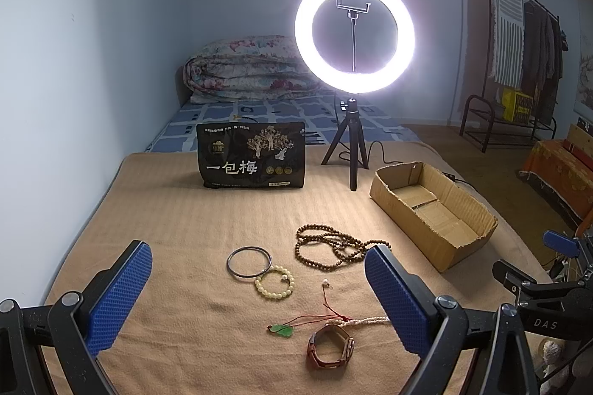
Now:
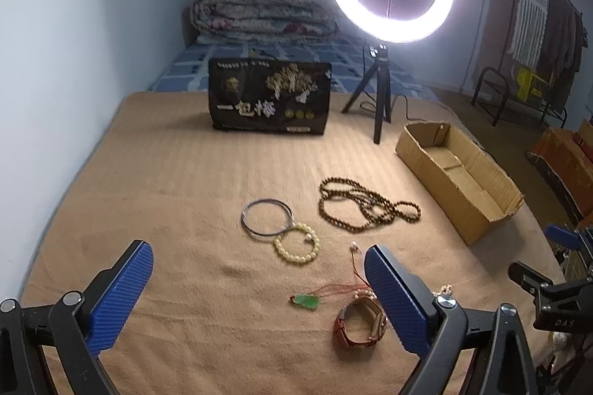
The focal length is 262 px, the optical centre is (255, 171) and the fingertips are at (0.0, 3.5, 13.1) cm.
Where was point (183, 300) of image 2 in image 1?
[177, 330]
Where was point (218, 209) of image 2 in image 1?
[207, 256]
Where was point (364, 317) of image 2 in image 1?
[335, 342]
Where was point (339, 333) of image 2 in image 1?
[310, 355]
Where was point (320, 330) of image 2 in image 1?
[294, 354]
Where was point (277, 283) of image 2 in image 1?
[256, 316]
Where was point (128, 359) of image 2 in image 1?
[129, 378]
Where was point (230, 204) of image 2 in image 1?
[217, 252]
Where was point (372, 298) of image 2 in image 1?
[342, 325]
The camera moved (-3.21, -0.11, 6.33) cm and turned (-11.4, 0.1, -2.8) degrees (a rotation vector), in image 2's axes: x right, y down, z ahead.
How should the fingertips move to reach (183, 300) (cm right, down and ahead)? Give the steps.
In image 1: (177, 330)
Lens distortion: too large to triangulate
Depth by eye ≈ 26.6 cm
Right of the camera ≈ -8.3 cm
Down from the camera ≈ 14.9 cm
From the fingertips = (right, down, depth) - fingertips = (-8.3, 14.9, 26.6) - (0.0, 3.5, 13.1) = (-8.3, 11.4, 13.5) cm
Is that point where the fingertips would close? no
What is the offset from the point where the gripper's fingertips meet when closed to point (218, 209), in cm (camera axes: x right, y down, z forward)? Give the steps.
In image 1: (207, 256)
Lens distortion: too large to triangulate
Depth by eye ≈ 37.1 cm
Right of the camera ≈ -5.4 cm
Down from the camera ≈ 5.5 cm
From the fingertips = (right, down, depth) - fingertips = (-5.4, 5.5, 37.1) - (0.0, 3.5, 13.1) = (-5.4, 2.0, 24.0) cm
Is that point where the fingertips would close? no
